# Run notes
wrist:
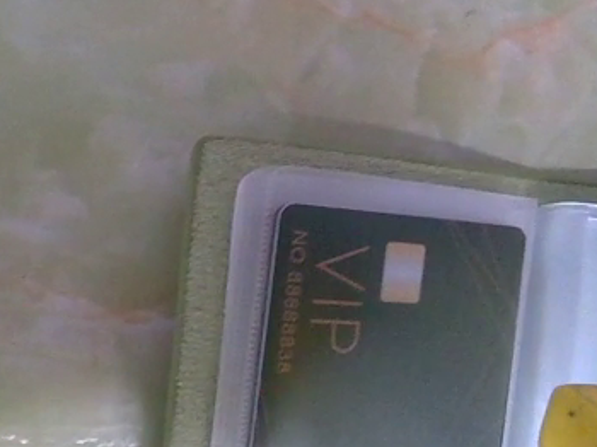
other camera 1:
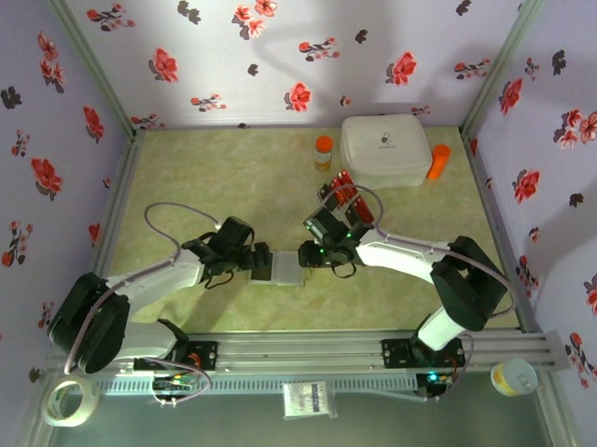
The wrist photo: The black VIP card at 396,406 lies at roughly 5.1 inches from the camera.
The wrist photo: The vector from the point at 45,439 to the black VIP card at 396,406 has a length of 2.6 inches.
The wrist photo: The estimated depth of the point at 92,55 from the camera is 4.7 inches.
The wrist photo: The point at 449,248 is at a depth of 5.2 inches.
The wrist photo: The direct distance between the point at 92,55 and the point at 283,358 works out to 2.6 inches.
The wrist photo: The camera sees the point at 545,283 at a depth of 5.8 inches.
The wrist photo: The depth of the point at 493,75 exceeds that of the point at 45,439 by 1.1 inches.
